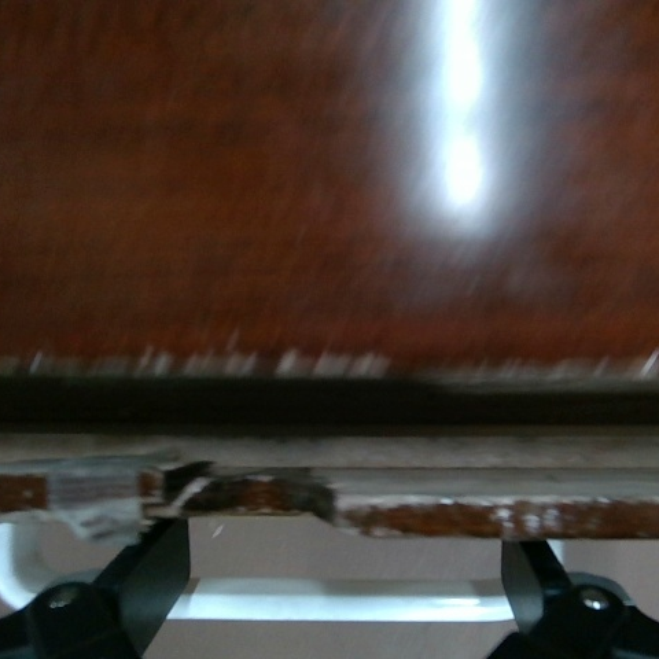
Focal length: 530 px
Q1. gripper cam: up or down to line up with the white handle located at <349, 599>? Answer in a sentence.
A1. To point right at the white handle located at <349, 599>, the image-frame shift for the gripper is down.

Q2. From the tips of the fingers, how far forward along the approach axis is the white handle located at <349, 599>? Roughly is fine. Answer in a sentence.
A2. Along the tool axis, the white handle located at <349, 599> sits beyond the tool tip by 4 cm.

